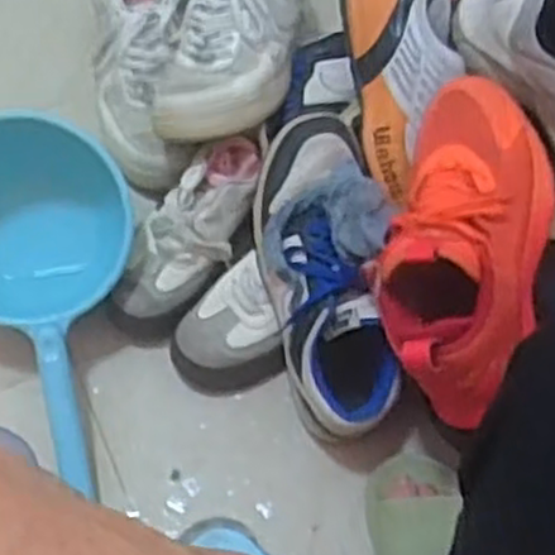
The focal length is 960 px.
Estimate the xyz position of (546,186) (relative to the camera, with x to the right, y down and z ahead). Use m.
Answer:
(0.222, -0.074, 0.798)

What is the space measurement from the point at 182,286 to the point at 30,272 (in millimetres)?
146

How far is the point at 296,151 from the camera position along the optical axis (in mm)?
851

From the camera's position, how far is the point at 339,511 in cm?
82.9

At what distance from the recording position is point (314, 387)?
31.36 inches

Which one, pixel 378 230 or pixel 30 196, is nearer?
pixel 378 230

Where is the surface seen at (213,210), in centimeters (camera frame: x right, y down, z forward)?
(-6.0, -6.1, 90.6)

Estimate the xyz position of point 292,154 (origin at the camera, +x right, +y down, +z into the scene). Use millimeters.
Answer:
(13, -105, 851)

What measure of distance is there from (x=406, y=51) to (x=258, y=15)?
0.15 m

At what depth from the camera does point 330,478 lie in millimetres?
844

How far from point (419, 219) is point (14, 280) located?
0.39 m

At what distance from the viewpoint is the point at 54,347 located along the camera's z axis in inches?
32.85

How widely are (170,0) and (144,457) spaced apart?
18.04 inches

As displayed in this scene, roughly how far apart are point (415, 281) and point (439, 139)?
141 mm

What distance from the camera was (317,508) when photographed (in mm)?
832

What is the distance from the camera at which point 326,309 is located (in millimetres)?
787

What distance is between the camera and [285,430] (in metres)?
0.87

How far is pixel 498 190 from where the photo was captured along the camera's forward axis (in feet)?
2.54

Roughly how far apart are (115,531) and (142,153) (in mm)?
740
